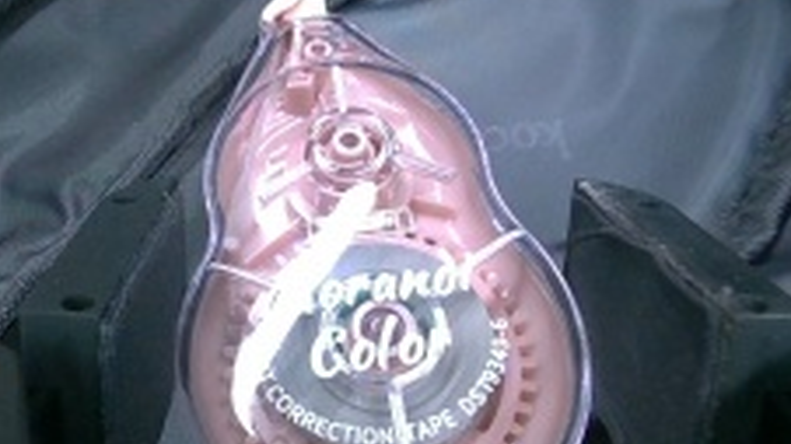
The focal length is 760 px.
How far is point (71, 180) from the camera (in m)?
0.143
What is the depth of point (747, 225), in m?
0.129
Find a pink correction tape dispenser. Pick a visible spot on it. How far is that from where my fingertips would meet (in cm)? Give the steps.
Where the fingertips would meet: at (380, 250), depth ~ 11.4 cm
Pink correction tape dispenser: at (383, 351), depth ~ 8.2 cm
Ahead = object depth - fingertip depth = 8.2 - 11.4 = -3.2 cm
Right of the fingertips ~ -0.2 cm
Down from the fingertips ~ 0.9 cm
Straight-line distance = sqrt(ahead**2 + right**2 + down**2) = sqrt((-3.2)**2 + (-0.2)**2 + 0.9**2) = 3.3 cm
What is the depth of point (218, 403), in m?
0.083
